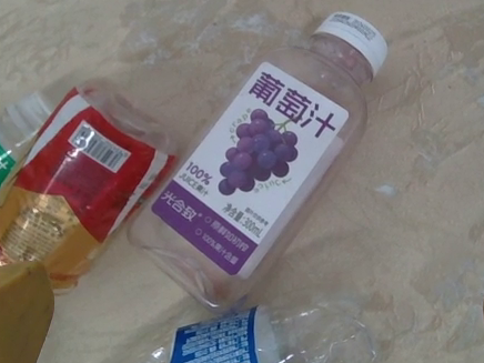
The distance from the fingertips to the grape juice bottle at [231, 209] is 10.8 centimetres.
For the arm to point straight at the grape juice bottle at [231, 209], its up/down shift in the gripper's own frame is 5.2 centimetres down.
